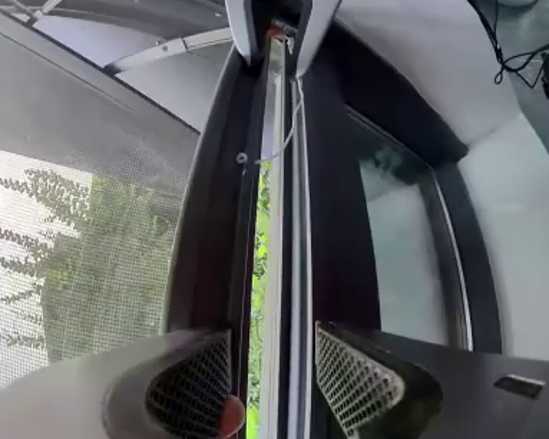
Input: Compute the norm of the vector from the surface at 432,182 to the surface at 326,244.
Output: 719mm.
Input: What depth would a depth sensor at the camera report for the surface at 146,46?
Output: 327mm.
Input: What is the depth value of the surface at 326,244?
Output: 130mm.
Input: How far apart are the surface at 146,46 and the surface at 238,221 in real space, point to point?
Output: 470mm.
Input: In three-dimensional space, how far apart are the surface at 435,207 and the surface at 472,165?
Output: 185mm.
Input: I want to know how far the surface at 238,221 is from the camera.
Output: 112mm.
